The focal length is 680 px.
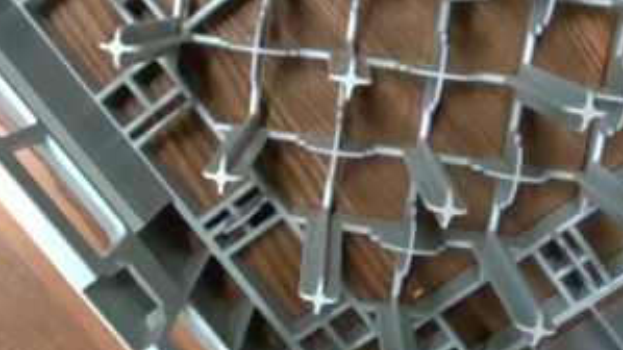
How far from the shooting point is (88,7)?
29.2 centimetres

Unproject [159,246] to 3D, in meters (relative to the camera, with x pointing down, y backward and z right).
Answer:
(0.029, -0.277, -0.062)

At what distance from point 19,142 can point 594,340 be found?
0.799ft

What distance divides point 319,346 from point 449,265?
0.072 metres

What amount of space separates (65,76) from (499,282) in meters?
0.197

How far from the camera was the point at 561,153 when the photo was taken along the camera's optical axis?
298 millimetres

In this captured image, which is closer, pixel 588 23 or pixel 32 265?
pixel 588 23

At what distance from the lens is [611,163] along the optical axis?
0.300 meters

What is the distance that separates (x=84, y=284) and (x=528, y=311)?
151 mm

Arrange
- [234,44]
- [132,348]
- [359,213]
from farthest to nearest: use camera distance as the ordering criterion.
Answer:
1. [359,213]
2. [234,44]
3. [132,348]

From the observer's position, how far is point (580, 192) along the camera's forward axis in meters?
0.301

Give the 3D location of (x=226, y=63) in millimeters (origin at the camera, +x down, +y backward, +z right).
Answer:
(-49, -295, -38)

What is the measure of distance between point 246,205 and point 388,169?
6.6 cm

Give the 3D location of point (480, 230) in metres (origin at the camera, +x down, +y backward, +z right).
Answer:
(0.024, -0.306, 0.076)

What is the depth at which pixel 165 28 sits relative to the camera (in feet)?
0.860

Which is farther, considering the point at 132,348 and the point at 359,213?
the point at 359,213

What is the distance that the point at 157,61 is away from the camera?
0.288m

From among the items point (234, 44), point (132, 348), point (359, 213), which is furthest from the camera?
point (359, 213)

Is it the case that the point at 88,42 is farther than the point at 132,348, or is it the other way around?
the point at 88,42

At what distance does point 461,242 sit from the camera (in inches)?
11.95

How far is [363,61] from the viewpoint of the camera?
285 millimetres

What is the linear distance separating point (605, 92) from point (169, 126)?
18.8 centimetres

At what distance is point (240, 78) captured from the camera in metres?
0.297
